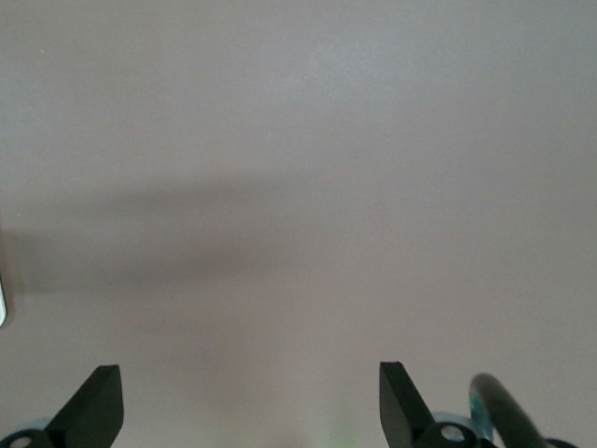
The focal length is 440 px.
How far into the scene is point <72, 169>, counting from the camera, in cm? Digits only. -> 57.8
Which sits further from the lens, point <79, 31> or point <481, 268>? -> point <481, 268>
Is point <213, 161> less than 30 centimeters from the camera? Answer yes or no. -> No
